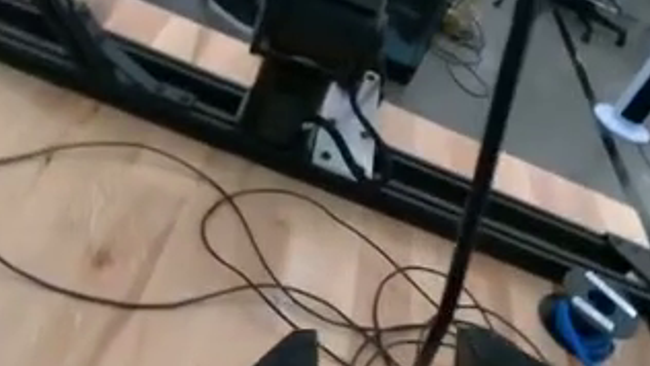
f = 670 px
**From this vantage point, how far off is the point at (155, 194)? In inches, please. Answer in a sentence.**
The camera is 18.3 inches from the point at (155, 194).

**How far would I have to move to get from the point at (161, 91) to the point at (149, 233) in a straight line? In inches, please. Answer in a sentence.**
The distance is about 5.5 inches.

**Along the viewing direction, how far away is the point at (161, 91)? In inches, please. Tell me briefly.**
Estimated at 20.7 inches.

**Which is more close to camera, the point at (212, 208) or the point at (597, 114)? Answer in a sentence.**
It's the point at (212, 208).

**Camera-wise, the point at (597, 303) or the point at (149, 233), which is closer? Tell me briefly.**
the point at (149, 233)

**Depth estimate for the point at (328, 72), please. In inches, please. Answer in a sentence.**
It's roughly 19.6 inches from the lens.

